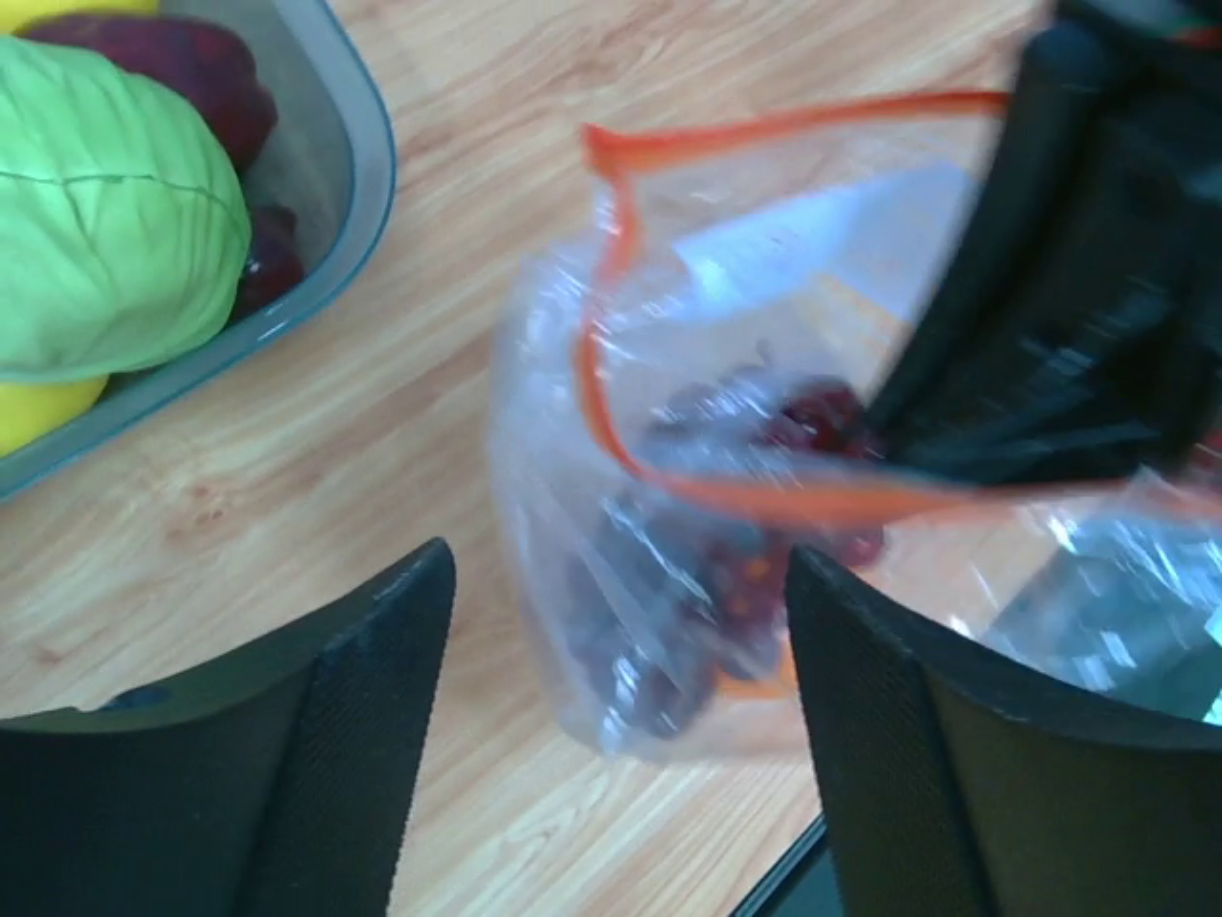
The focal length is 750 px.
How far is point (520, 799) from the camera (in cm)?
30.9
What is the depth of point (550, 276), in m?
0.361
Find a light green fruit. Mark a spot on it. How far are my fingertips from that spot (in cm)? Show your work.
Where the fingertips would meet: at (618, 566), depth ≈ 14.9 cm
Light green fruit: at (125, 220), depth ≈ 19.0 cm
Forward = object depth − fingertip depth = 19.0 − 14.9 = 4.1 cm
Right of the fingertips ≈ -12.8 cm
Down from the fingertips ≈ -8.3 cm
Total distance = √(forward² + right² + down²) = √(4.1² + (-12.8)² + (-8.3)²) = 15.8 cm
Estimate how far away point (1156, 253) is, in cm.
12.2
